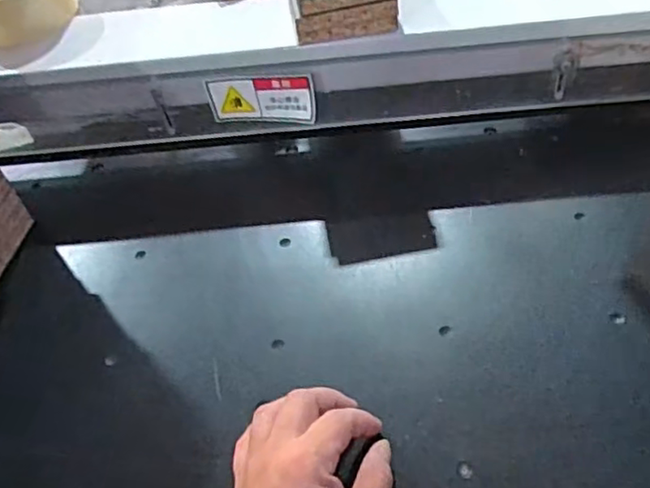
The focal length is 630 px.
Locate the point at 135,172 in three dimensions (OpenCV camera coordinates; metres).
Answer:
(-0.195, -0.075, 0.672)

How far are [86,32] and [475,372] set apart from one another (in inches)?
19.25

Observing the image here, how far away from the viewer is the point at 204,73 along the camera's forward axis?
0.593m

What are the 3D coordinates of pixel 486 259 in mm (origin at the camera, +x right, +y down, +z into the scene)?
(137, 13, 526)

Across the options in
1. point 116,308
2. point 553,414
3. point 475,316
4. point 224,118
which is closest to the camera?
point 553,414

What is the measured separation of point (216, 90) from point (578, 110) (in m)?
0.357

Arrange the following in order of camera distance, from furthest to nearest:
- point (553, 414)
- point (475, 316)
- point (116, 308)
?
point (116, 308) → point (475, 316) → point (553, 414)

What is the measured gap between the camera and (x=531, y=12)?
0.562m

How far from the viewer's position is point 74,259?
0.595 meters

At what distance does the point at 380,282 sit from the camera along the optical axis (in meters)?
0.520

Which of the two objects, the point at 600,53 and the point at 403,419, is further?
the point at 600,53

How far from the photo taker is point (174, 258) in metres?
0.581

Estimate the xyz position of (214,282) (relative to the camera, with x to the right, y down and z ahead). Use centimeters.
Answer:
(-9.4, 3.2, 55.5)

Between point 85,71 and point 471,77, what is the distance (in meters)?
0.360

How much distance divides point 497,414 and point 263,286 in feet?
0.711

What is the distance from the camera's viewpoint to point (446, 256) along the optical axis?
0.532 m

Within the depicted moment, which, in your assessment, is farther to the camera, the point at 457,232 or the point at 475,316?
the point at 457,232

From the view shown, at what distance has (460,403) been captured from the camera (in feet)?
1.442

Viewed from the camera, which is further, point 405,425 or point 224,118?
point 224,118

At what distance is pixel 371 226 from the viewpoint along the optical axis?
1.830ft

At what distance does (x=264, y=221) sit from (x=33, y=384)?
0.226 metres

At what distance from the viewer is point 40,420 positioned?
484 mm

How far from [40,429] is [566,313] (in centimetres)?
39.7
